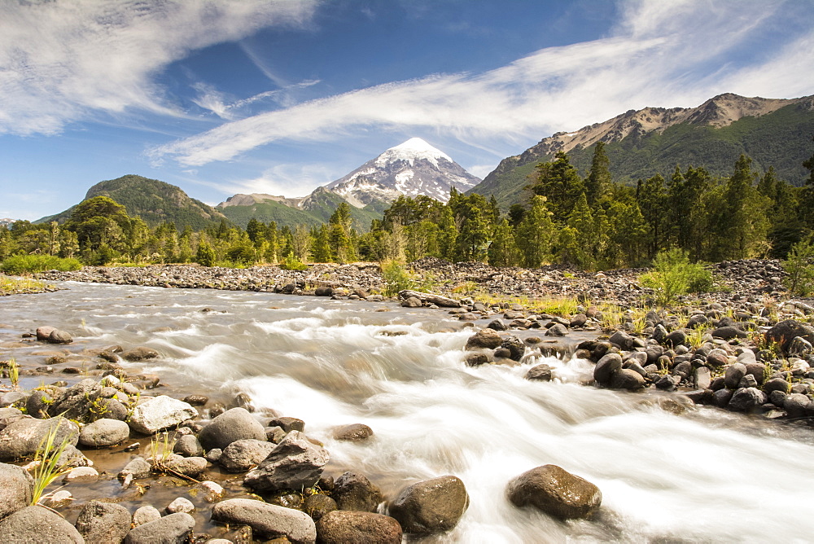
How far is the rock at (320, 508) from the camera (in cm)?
400.0
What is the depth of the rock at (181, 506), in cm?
368.8
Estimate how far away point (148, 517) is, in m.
3.420
